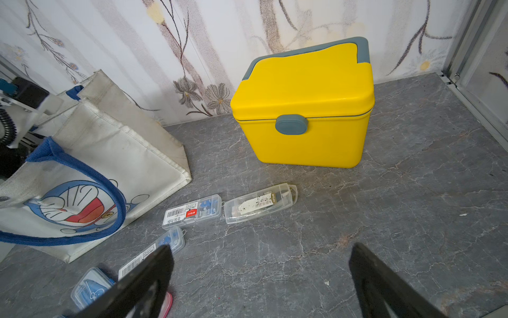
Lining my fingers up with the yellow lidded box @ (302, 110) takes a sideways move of 60mm right.
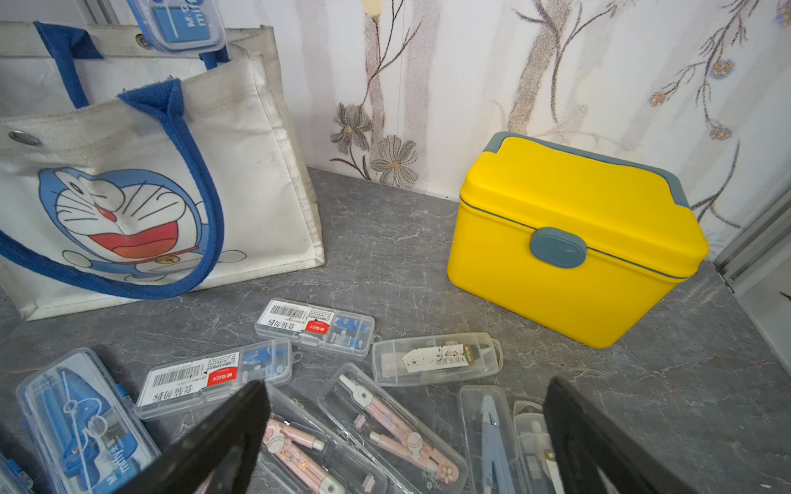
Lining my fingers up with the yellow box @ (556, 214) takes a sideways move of 141mm right.
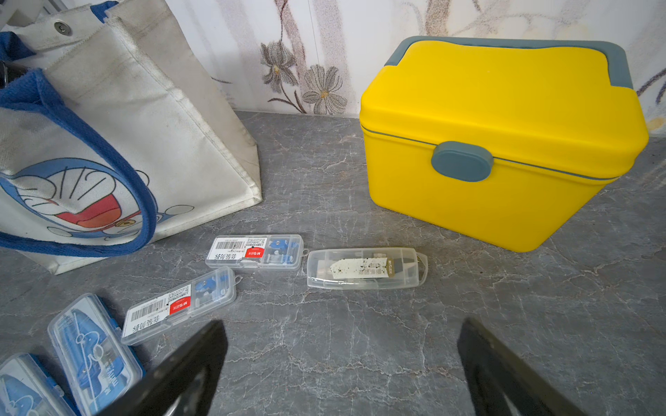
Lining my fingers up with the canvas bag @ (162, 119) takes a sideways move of 187mm left.
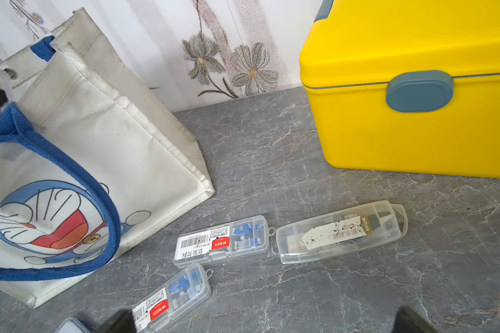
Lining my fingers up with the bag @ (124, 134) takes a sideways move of 155mm left.
